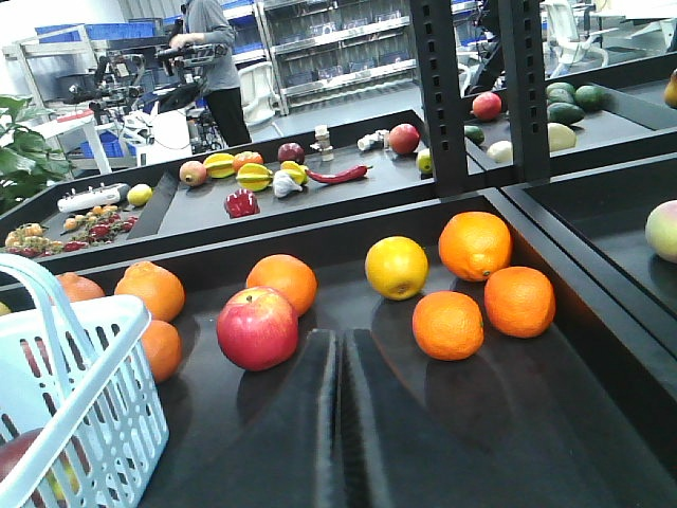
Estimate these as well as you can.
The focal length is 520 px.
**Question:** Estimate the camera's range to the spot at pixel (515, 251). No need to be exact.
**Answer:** about 0.67 meters

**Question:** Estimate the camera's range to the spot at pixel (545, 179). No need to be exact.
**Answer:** about 0.80 meters

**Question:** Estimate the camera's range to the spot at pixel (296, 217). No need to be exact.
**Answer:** about 0.91 meters

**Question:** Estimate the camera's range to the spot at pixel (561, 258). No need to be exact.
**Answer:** about 0.57 meters

